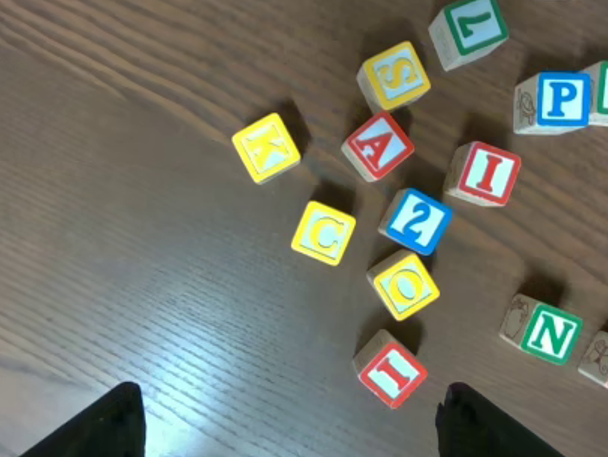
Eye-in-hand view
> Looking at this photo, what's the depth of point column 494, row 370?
32 cm
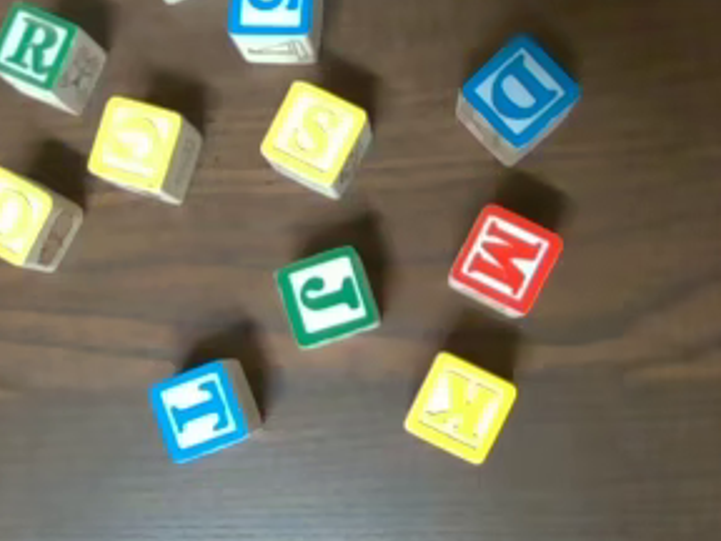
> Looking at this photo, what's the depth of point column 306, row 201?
32 cm
